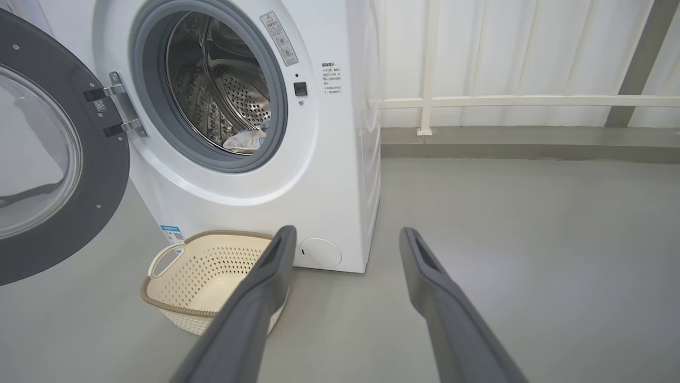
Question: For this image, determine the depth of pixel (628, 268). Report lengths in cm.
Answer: 56.9

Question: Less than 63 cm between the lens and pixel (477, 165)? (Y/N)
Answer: N

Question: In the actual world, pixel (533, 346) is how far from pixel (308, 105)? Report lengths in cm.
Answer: 58.7

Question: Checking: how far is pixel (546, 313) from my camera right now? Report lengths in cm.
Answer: 50.6

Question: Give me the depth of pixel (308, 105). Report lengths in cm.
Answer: 45.0

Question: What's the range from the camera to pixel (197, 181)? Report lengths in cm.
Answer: 59.5

